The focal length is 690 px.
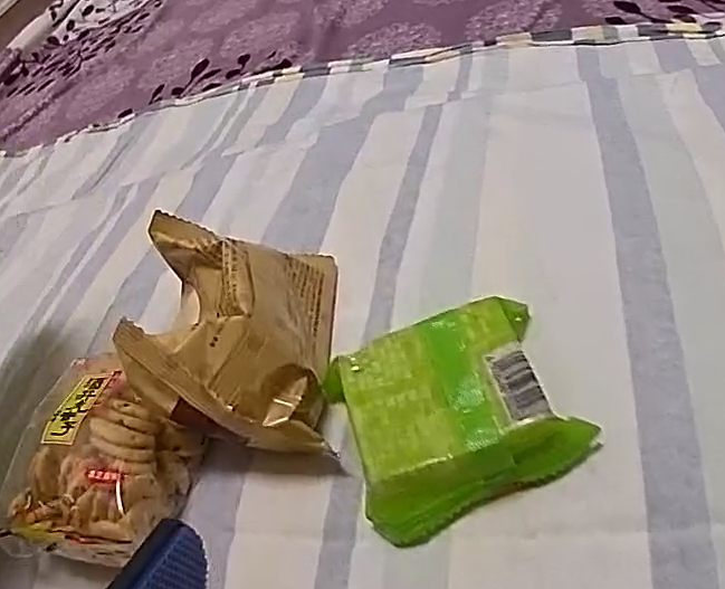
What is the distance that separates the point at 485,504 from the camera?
0.19m

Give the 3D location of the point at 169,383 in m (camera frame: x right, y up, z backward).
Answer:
(-0.062, -0.027, -0.211)

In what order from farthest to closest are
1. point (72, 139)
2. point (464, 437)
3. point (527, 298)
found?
point (72, 139), point (527, 298), point (464, 437)

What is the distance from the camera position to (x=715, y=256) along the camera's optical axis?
0.758 ft

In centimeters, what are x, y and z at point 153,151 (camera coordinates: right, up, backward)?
(-19.4, 13.0, -60.2)

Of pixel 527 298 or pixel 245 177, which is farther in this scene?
pixel 245 177

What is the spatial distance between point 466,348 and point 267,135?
36.9cm

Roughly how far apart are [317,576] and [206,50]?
71.0 centimetres

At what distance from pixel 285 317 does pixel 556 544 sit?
0.373 ft

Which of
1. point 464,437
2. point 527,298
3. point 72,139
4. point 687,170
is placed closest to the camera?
point 464,437

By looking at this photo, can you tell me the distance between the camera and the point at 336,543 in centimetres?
20.0

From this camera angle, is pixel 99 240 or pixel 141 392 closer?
pixel 141 392

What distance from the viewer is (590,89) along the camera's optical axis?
36.6 cm

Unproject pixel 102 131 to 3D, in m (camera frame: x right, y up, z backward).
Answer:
(-0.284, 0.174, -0.691)

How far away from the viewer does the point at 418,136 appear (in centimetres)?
37.4

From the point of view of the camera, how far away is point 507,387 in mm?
190

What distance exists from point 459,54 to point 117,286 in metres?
0.35

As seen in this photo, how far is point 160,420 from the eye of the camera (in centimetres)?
23.3

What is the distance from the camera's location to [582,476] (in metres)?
0.19

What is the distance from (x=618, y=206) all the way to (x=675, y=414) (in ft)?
0.36

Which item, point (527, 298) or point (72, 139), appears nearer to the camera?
point (527, 298)

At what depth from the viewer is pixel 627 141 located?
309 mm

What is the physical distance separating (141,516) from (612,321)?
6.72 inches
